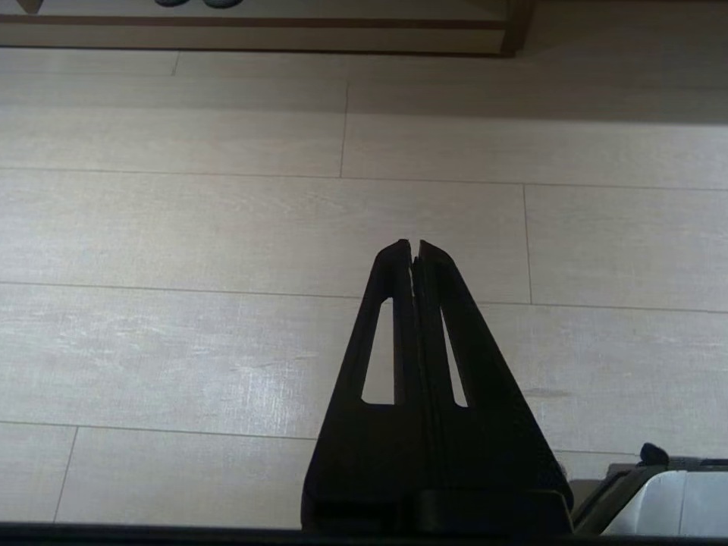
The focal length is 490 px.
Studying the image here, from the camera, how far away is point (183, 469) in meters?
0.633

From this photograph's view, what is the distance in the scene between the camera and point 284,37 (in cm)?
83.8

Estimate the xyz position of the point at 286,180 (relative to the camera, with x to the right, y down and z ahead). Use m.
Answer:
(-0.122, -0.147, 0.780)

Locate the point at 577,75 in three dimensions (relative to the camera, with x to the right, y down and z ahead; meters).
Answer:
(0.361, -0.334, 0.829)

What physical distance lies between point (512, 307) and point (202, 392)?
445mm

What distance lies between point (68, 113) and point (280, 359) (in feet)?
1.873

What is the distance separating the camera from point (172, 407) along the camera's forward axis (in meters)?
0.661

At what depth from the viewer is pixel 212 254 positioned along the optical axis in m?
0.739

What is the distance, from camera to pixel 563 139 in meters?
0.789

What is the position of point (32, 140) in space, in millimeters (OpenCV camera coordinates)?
(-551, -220, 821)

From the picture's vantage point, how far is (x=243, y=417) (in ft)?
2.144

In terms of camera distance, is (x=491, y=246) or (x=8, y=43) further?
(x=8, y=43)

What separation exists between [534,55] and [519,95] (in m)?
0.091

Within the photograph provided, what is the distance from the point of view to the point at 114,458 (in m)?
0.640

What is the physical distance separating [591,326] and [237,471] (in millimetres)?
516

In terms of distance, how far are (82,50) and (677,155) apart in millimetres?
1029

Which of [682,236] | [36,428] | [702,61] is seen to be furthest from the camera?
[702,61]

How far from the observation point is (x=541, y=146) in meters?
0.785

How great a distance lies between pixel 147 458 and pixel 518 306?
54.0cm

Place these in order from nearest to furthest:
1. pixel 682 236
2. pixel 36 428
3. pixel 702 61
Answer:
pixel 36 428 < pixel 682 236 < pixel 702 61

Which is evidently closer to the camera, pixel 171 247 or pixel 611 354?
pixel 611 354

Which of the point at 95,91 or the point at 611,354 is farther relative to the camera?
the point at 95,91

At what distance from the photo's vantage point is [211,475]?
0.628 metres
